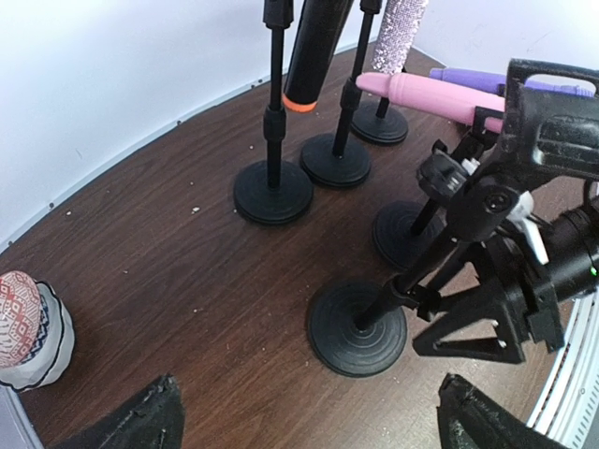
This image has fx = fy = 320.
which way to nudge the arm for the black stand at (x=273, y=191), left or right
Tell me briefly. Going by the photo, left.
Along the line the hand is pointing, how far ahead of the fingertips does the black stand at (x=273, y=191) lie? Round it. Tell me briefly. Looks like 34 cm.
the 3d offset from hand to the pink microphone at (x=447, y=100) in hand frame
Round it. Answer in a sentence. You'd move 11 cm right, 9 cm up and 19 cm forward.
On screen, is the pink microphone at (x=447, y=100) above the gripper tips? Yes.
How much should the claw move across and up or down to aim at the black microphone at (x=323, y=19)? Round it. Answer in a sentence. 1 cm right and 15 cm up should do it.
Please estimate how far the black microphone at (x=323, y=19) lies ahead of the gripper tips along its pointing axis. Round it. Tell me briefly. About 18 cm.
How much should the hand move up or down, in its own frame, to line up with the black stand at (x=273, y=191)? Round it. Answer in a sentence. For the arm to point straight at the black stand at (x=273, y=191), its up/down shift in the end effector's frame is 3 cm down.
